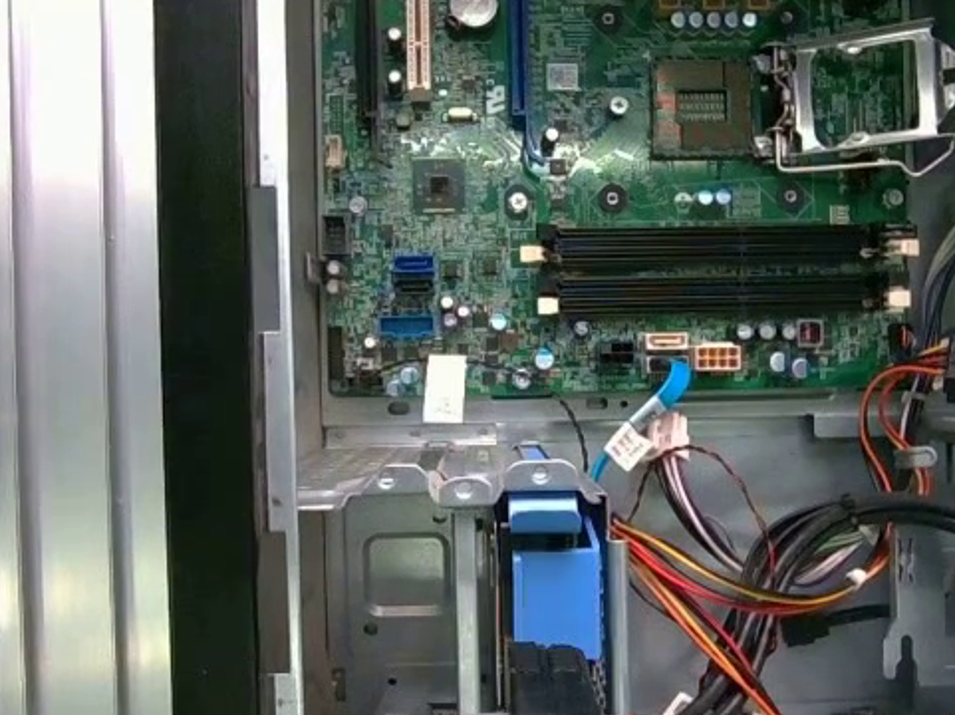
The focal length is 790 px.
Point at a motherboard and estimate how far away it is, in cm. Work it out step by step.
Position in the image: (600, 175)
Edges: (322, 142), (880, 142)
Span in pixels = 880 - 322 = 558 px
True span ≈ 22.4 cm
Depth = focal length × true span / span in pixels = 790 × 22.4 / 558 = 31.7 cm
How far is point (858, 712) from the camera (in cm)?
34.5
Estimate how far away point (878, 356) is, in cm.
32.9
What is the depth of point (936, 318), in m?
0.32
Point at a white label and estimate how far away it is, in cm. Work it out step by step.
Position in the image: (445, 368)
Edges: (444, 356), (444, 422)
Span in pixels = 422 - 356 = 66 px
True span ≈ 2.3 cm
Depth = focal length × true span / span in pixels = 790 × 2.3 / 66 = 27.5 cm
